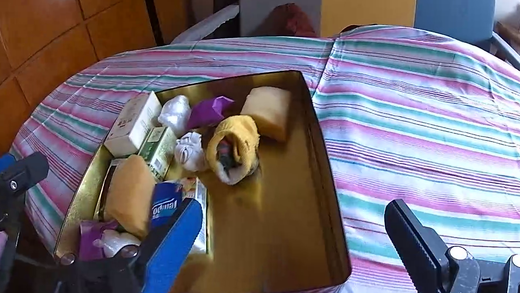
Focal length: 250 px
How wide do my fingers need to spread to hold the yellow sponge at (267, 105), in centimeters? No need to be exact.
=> approx. 6 cm
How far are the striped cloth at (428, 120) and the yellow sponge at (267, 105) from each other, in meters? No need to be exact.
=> approx. 0.23 m
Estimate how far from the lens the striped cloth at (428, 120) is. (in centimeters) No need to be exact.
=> approx. 32 cm
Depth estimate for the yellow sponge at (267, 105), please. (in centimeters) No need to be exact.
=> approx. 29 cm
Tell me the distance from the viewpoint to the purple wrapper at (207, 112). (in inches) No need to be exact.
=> approx. 11 in
